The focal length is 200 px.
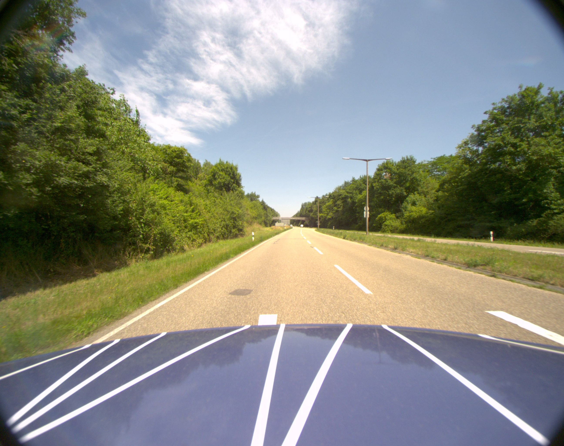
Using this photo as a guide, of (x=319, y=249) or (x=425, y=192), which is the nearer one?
(x=319, y=249)

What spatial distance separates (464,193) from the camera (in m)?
22.7

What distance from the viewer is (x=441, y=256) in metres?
8.73

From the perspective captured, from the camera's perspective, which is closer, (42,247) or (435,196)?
(42,247)

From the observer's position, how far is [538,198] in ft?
58.7

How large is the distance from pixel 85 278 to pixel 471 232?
3305cm

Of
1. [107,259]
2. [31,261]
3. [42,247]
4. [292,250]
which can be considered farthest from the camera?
[292,250]

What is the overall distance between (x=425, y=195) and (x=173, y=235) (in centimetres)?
4474

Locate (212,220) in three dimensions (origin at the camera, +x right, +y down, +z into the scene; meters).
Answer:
(-6.69, -0.47, 18.85)

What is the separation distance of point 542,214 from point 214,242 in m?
31.6

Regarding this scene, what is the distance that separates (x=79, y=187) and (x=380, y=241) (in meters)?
17.4

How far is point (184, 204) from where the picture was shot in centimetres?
1557

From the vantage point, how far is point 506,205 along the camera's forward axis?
2110cm

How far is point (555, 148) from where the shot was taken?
1635 centimetres

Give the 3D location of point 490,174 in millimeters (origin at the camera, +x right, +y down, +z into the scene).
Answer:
(21264, -5232, 20321)

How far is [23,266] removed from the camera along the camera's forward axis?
5697 millimetres

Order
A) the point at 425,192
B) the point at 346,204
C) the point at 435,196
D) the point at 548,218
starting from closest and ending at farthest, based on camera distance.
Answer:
the point at 548,218
the point at 435,196
the point at 425,192
the point at 346,204

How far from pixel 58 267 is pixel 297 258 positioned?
9057 mm

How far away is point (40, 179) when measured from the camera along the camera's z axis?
15.5ft

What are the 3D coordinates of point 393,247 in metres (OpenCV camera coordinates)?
(6.87, 1.40, 12.36)

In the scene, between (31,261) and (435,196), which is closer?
(31,261)

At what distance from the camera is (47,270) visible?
641 centimetres

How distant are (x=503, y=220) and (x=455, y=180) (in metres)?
9.07
